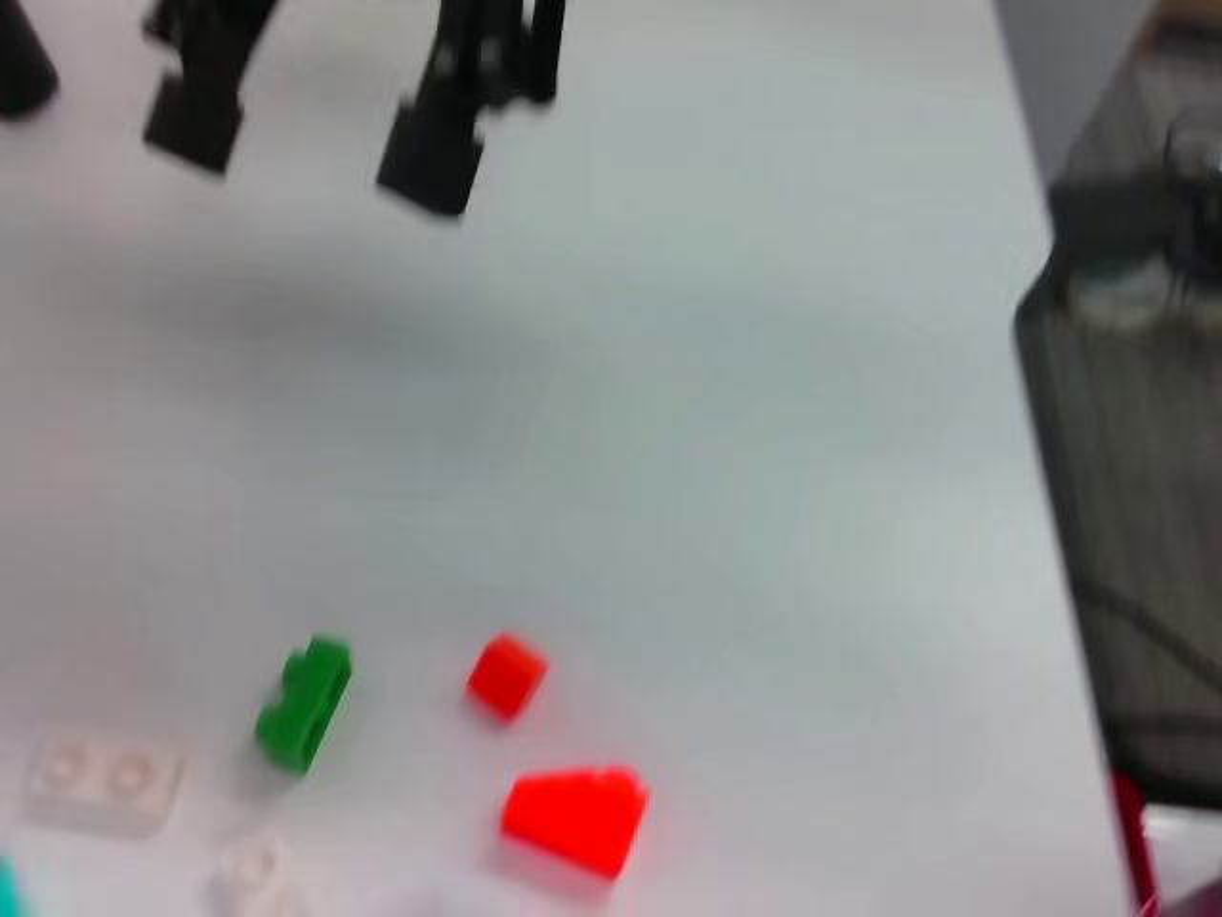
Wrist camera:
Query: What size is the green block located at (291, 726) along its longest edge?
Result: 1.3 inches
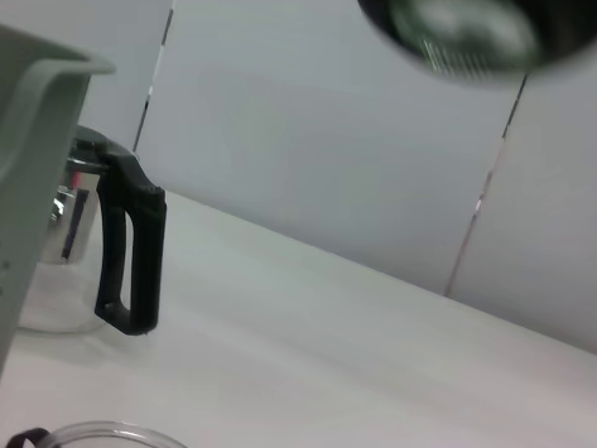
Query: What size is the black handle located at (126, 192) along its longest edge?
Result: 4.3 inches
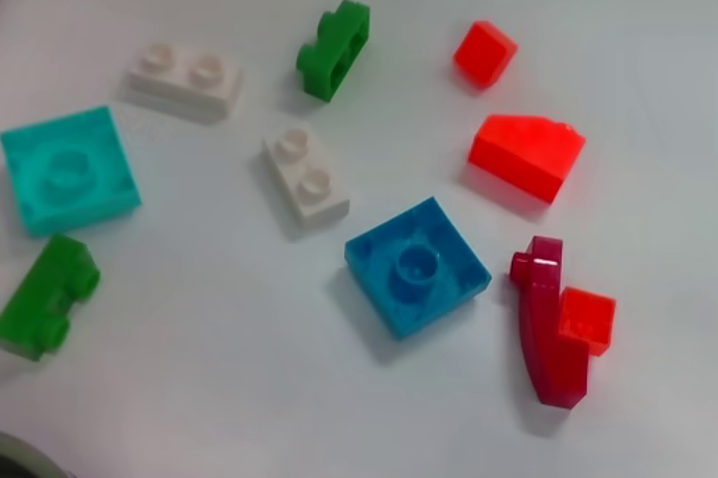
Query: What size is the white block located at (311, 183) along its longest edge?
Result: 1.2 inches
